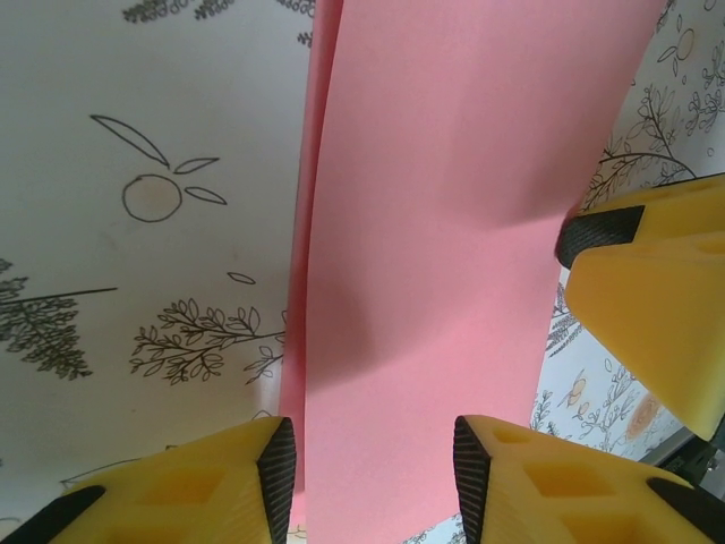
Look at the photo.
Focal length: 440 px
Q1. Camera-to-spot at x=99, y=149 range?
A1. 2.5 inches

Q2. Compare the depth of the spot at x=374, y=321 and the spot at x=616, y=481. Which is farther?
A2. The spot at x=374, y=321

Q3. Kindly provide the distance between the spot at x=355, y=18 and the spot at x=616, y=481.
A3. 3.3 inches

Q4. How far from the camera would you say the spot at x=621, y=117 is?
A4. 5.2 inches

